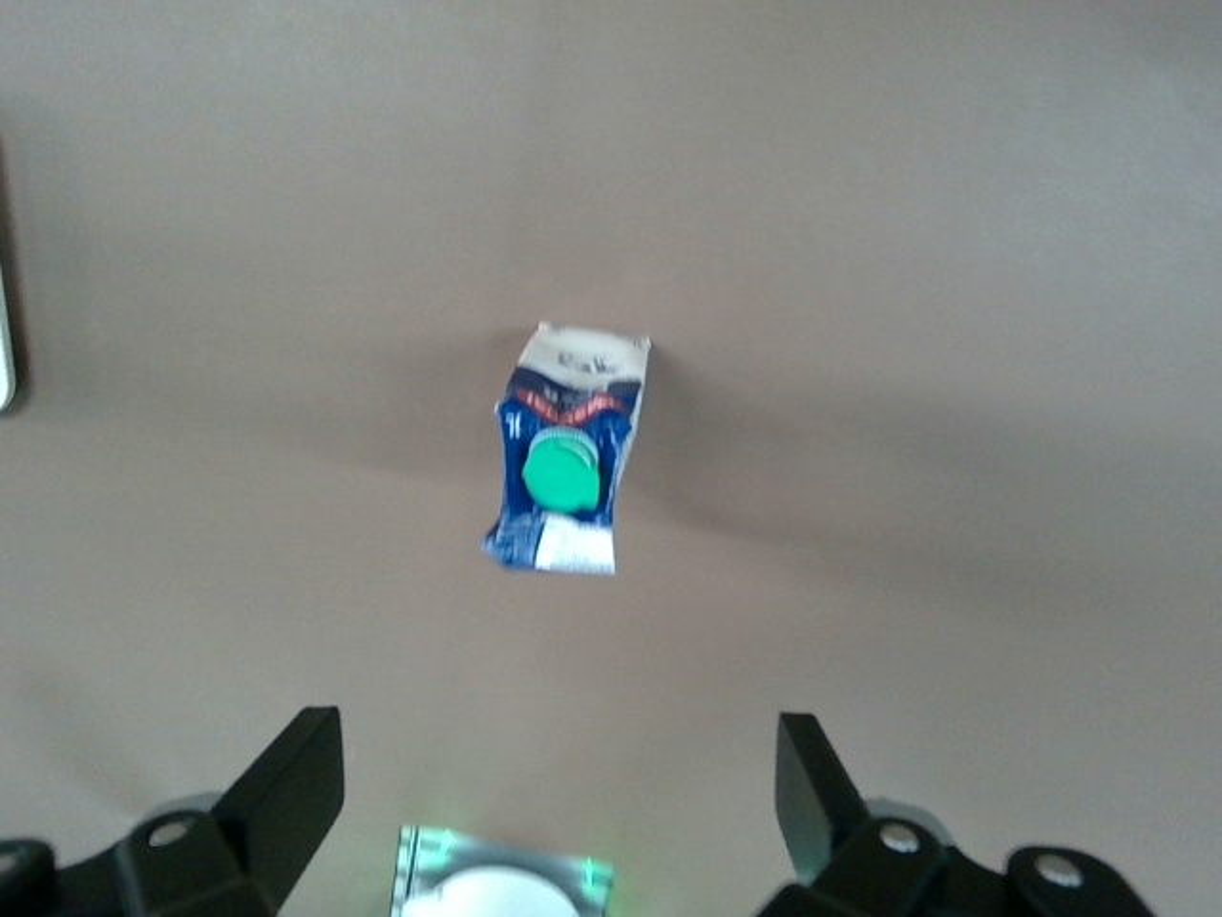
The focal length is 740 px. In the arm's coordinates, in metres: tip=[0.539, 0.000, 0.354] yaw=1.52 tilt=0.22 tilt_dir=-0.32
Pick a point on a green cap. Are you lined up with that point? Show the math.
Green cap: pixel (562, 478)
Spot straight below the gripper: (609, 471)
Error right in the picture ~ -0.020 m
Error up in the picture ~ 0.000 m
Picture right, in the arm's axes = (cos(yaw), sin(yaw)) = (cos(1.52), sin(1.52)) = (0.051, 0.999)
Picture up, in the arm's axes = (-sin(yaw), cos(yaw)) = (-0.999, 0.051)
Move = error right * picture right + error up * picture up = -0.020 * (0.051, 0.999) + 0.000 * (-0.999, 0.051) = (-0.001, -0.020) m
Target = tip + move = (0.539, 0.000) + (-0.001, -0.020) = (0.538, -0.020) m
Length of the move = sqrt((-0.001)**2 + (-0.020)**2) = 0.02002 m
Lined up (within 0.02 m)? 0.02002 >= 0.02, so no
